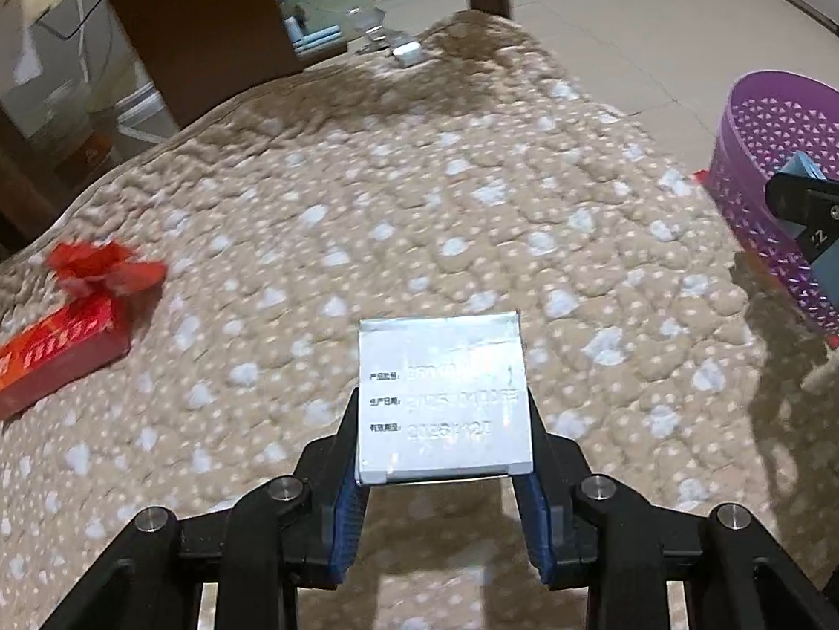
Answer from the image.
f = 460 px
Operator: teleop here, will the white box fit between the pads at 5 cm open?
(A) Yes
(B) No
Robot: A
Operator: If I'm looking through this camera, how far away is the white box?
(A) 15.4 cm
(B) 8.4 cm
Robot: B
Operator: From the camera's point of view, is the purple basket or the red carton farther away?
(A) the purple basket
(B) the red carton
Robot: A
